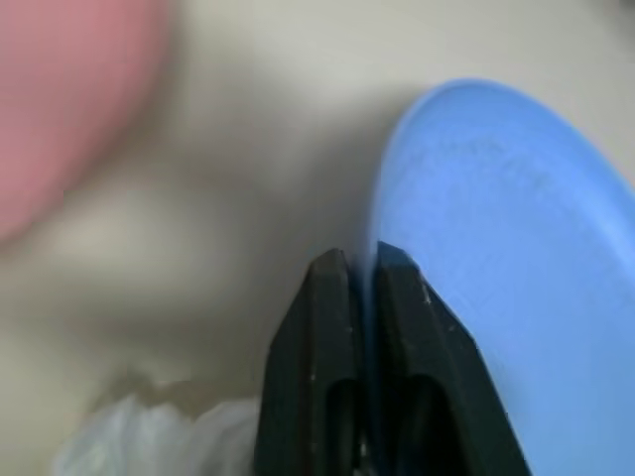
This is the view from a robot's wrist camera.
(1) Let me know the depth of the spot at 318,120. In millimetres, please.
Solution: About 148 millimetres
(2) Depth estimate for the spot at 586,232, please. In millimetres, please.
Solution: About 188 millimetres
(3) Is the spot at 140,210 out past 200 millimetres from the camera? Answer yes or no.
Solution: No
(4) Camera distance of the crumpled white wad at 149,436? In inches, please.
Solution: About 3.5 inches
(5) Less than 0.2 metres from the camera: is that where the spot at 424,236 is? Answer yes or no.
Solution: Yes
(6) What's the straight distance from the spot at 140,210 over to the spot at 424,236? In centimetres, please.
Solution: About 8.7 centimetres
